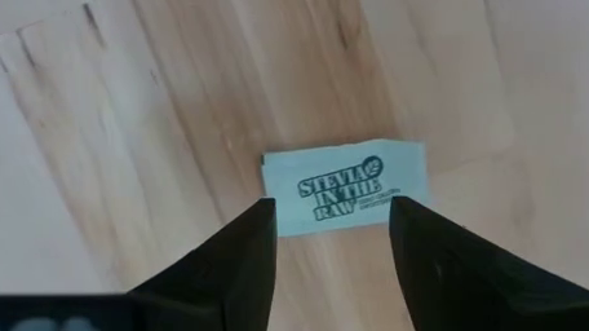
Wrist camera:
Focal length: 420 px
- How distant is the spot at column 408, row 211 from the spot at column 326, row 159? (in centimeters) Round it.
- 7 centimeters
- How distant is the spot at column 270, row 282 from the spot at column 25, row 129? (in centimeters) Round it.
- 12 centimeters
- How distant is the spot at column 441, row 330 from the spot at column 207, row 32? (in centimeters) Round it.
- 12 centimeters
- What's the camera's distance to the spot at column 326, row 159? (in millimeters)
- 161 millimeters
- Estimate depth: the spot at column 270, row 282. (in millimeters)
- 96 millimeters
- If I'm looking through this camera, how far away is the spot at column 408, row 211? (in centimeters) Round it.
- 10 centimeters
